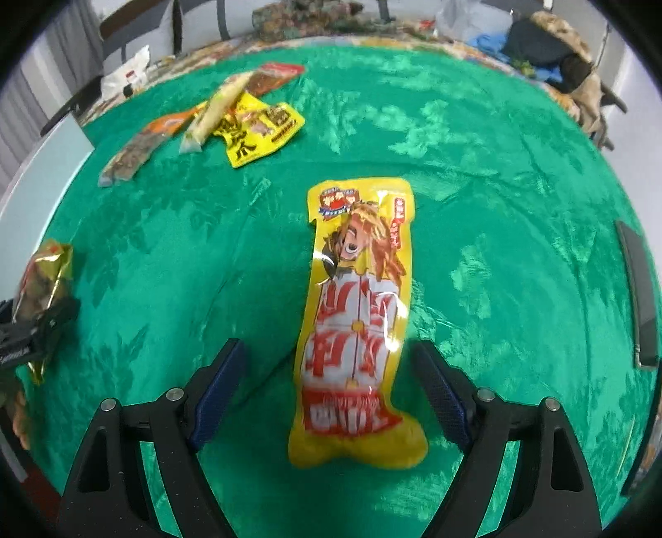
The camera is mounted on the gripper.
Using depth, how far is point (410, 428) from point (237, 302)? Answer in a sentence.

I'd say 108 mm.

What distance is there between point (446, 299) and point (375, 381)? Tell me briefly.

Roughly 61 mm.

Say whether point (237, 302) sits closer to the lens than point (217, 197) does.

Yes

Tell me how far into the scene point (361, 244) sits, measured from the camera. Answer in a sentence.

Point (361, 244) sits about 120 mm away.

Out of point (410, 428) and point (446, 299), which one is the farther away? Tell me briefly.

Point (446, 299).

